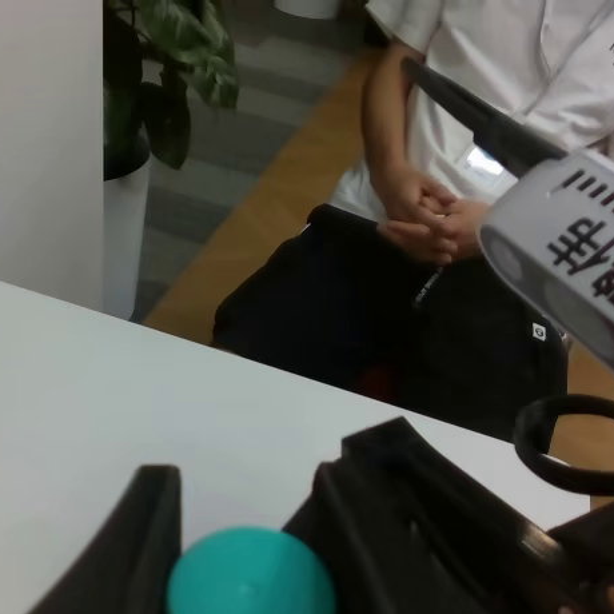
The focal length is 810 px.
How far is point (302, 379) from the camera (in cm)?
64.8
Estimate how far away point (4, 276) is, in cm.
86.1
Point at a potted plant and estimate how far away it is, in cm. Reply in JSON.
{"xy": [182, 34], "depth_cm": 138.4}
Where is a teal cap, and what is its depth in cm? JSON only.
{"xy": [250, 583], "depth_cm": 10.4}
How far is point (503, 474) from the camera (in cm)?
59.3
